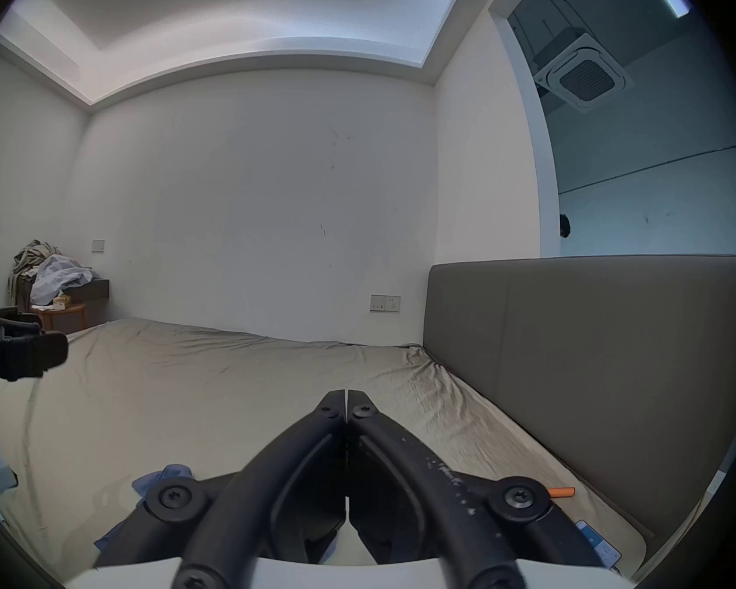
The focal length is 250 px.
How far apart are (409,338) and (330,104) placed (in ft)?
5.147

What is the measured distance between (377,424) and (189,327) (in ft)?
5.227

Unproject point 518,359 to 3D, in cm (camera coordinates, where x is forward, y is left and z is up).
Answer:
(63.2, -44.2, -19.2)

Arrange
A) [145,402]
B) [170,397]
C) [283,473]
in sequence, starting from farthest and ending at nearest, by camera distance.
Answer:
[170,397], [145,402], [283,473]

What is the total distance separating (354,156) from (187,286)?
4.256 ft

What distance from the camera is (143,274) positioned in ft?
3.893

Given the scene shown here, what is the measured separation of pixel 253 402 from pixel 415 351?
3.107 feet

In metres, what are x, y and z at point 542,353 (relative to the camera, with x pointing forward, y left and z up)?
(0.540, -0.458, -0.158)

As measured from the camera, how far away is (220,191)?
123.3 centimetres

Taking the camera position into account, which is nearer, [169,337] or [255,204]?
[169,337]

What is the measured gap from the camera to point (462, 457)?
1.636 ft

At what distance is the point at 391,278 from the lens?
1.424 metres

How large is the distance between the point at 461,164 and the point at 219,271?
4.824ft

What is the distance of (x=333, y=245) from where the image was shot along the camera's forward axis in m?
1.363

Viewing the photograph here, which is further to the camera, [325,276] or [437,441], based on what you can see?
[325,276]

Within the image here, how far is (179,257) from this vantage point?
48.25 inches

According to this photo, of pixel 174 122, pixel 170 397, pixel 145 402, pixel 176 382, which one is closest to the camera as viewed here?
pixel 145 402

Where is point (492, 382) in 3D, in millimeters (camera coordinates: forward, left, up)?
(741, -419, -295)

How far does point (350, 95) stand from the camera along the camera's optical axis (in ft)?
4.231

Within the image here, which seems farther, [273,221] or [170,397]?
[273,221]

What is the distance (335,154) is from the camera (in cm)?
131.7

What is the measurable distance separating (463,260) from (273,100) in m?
1.543

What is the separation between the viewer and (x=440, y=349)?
118.8 centimetres
